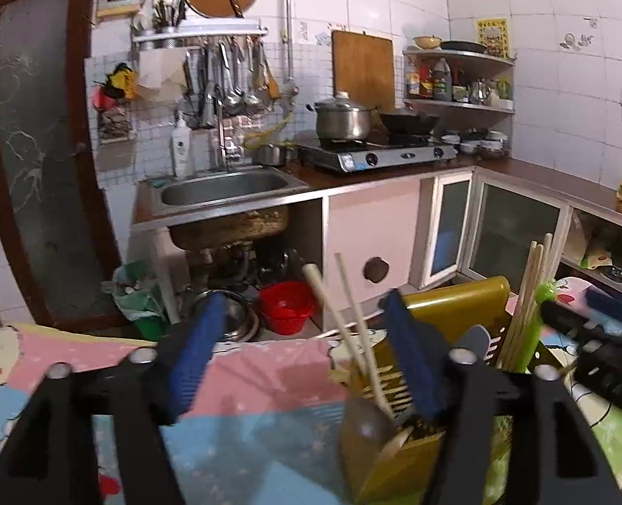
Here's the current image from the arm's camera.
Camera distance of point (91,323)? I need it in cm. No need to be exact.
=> Depth: 134 centimetres.
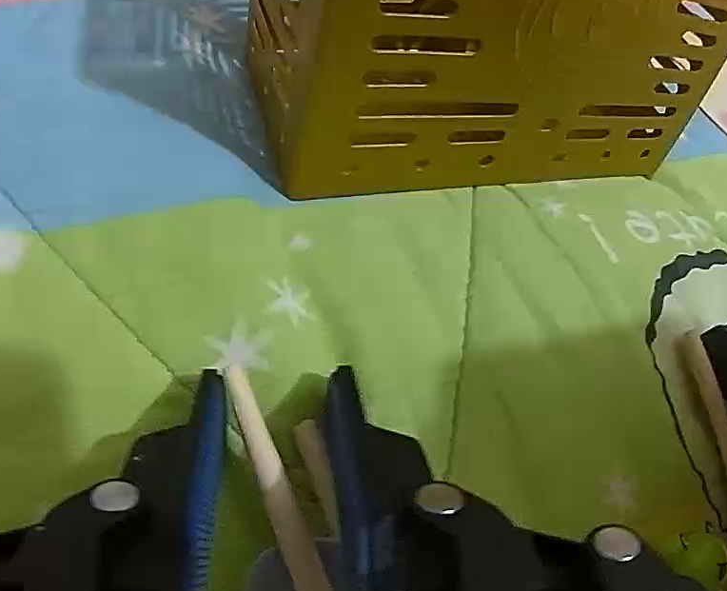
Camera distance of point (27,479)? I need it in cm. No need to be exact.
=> Depth: 10 centimetres.
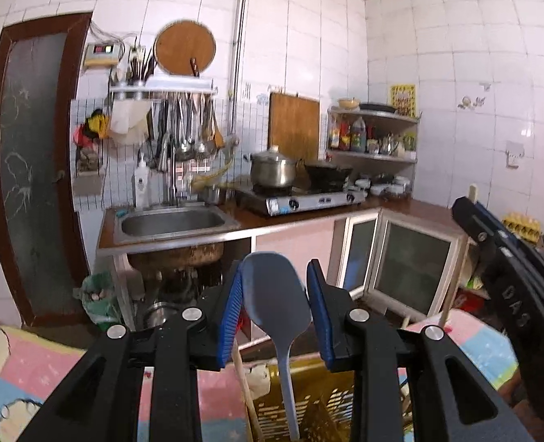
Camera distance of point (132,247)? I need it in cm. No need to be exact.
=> Depth: 77 centimetres.
